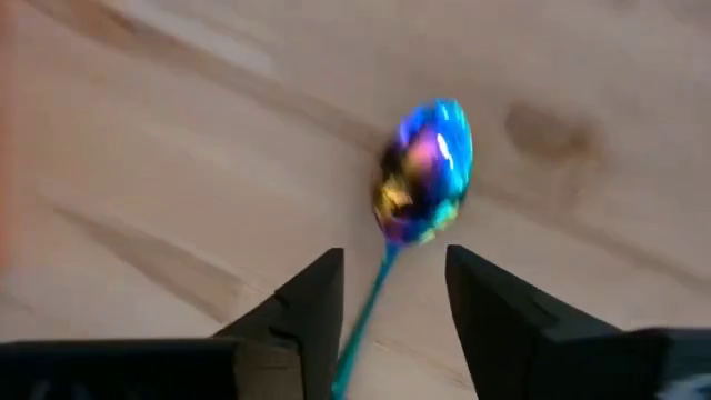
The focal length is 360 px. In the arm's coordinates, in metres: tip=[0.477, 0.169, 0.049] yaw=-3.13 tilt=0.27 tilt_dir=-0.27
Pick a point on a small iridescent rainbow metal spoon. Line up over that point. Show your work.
Small iridescent rainbow metal spoon: pixel (420, 187)
Spot straight below the gripper: (410, 227)
Offset right in the picture ≈ 0.003 m
Offset up in the picture ≈ 0.016 m
Picture right, in the arm's axes = (cos(yaw), sin(yaw)) = (cos(-3.13), sin(-3.13)) = (-1.000, -0.012)
Picture up, in the arm's axes = (-sin(yaw), cos(yaw)) = (0.012, -1.000)
Move = offset right × picture right + offset up × picture up = 0.003 × (-1.000, -0.012) + 0.016 × (0.012, -1.000) = (-0.003, -0.016) m
New position = tip + move = (0.477, 0.169) + (-0.003, -0.016) = (0.474, 0.153) m
Length of the move = √((-0.003)² + (-0.016)²) = 0.016 m
Already lined up (within 0.02 m)? 0.016 < 0.02, so yes
